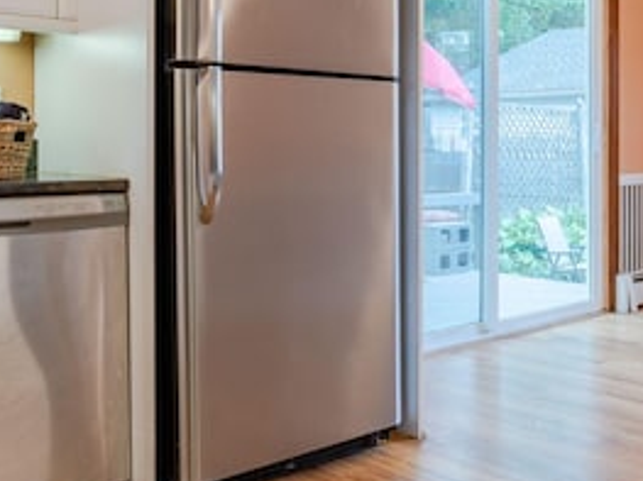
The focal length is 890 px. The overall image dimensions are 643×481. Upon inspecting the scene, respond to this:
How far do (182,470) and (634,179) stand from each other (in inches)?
137

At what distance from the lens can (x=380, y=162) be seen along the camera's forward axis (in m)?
2.77

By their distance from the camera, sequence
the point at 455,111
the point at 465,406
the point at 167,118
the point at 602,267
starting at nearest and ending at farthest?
the point at 167,118 < the point at 465,406 < the point at 455,111 < the point at 602,267

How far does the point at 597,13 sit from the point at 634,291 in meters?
1.63

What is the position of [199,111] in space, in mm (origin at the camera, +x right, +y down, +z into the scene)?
(-307, -338, 2363)

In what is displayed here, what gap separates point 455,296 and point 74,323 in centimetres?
233

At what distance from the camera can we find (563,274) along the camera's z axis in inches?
194

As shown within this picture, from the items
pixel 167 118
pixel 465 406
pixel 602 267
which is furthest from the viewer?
pixel 602 267

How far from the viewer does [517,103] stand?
4508 mm

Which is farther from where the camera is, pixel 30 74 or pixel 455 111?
pixel 455 111

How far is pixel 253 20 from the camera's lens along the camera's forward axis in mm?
2431

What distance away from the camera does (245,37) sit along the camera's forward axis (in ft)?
7.94

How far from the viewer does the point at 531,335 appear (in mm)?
4482

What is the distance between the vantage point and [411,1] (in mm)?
2884

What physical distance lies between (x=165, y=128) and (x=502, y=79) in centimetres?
241

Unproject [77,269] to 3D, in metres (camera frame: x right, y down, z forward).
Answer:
(-0.59, 0.06, 2.37)

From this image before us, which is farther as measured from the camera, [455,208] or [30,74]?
[455,208]

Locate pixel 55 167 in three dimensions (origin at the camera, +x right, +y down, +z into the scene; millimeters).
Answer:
(-760, -224, 2762)

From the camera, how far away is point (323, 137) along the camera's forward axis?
2.61m

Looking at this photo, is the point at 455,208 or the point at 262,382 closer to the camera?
the point at 262,382

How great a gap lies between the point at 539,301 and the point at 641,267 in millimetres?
847

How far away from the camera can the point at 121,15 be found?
2408 millimetres

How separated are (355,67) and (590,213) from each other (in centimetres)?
270
